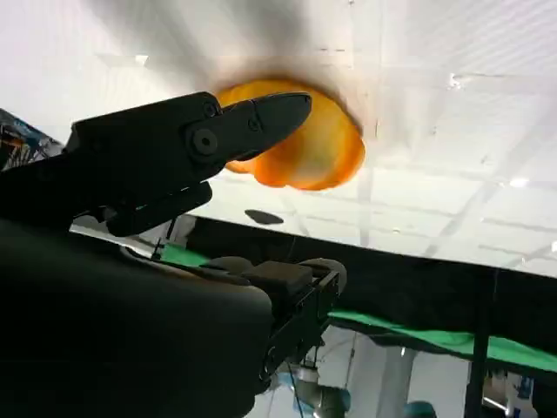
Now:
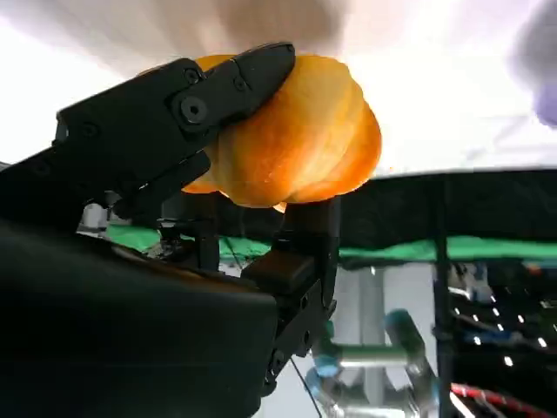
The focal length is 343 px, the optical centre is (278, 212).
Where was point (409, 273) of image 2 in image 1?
[443, 367]
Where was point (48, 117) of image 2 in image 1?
hidden
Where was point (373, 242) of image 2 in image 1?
[411, 320]
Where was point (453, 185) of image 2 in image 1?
[506, 283]
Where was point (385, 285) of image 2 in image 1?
[414, 372]
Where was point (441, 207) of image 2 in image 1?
[489, 303]
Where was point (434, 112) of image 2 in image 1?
[493, 211]
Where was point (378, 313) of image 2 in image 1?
[399, 399]
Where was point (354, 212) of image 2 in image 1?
[397, 285]
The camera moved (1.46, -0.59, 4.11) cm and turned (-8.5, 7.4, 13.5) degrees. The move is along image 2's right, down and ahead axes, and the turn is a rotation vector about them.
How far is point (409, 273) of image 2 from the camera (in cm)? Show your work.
In image 1: (443, 367)
Lens distortion: small
With the camera's turn undone = (443, 367) rotated by (8.5, -7.4, -13.5) degrees = (408, 270)
Parallax in y = 270 − 273 = -3 px, too small to triangulate
Estimated depth ≈ 150.1 cm
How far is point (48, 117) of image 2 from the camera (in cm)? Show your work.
In image 1: hidden, so can't triangulate
Estimated depth ≈ 28.2 cm
